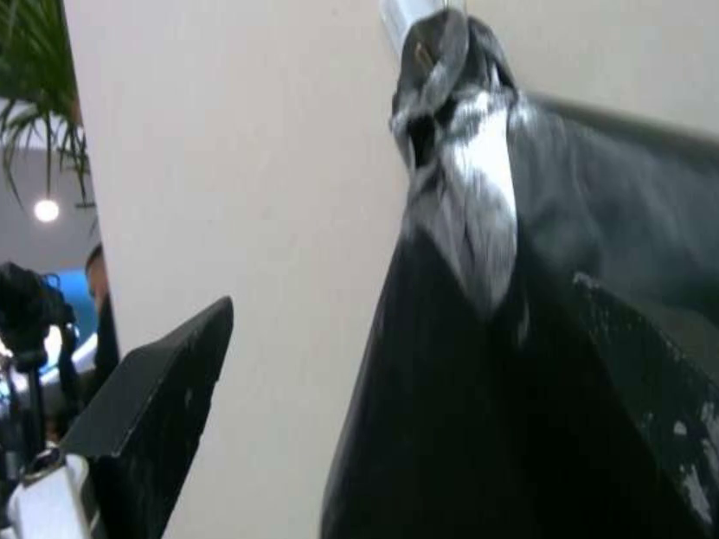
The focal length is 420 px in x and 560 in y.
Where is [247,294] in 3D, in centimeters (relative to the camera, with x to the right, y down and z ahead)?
(-9.7, 1.6, 36.8)

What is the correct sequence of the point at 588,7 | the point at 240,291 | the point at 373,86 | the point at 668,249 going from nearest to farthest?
the point at 668,249, the point at 588,7, the point at 373,86, the point at 240,291

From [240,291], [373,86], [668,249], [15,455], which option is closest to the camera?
[668,249]

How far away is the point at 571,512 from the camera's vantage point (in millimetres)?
156

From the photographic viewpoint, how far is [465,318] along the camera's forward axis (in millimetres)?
172

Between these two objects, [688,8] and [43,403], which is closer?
[688,8]

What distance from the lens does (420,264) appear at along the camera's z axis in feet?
0.600

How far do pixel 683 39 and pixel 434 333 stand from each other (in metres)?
0.124

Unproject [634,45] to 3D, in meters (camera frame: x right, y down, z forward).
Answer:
(0.109, -0.067, 0.160)

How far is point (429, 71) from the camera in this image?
0.185 metres

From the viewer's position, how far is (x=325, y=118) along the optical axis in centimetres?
29.1

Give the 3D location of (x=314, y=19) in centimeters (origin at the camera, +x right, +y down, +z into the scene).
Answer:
(-3.2, -13.2, 29.3)

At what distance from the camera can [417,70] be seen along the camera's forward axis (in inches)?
7.53

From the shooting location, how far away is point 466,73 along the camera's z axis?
0.174 metres

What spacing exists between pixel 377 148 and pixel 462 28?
0.302 feet

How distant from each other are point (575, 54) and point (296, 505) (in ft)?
0.945

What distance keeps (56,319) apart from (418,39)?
3.481 feet

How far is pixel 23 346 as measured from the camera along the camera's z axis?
2.950 ft

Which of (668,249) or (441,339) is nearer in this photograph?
(668,249)

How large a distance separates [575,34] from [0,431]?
1.078 meters

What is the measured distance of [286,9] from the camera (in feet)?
1.030

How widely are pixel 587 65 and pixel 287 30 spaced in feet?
0.715

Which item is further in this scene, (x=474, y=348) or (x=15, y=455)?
(x=15, y=455)
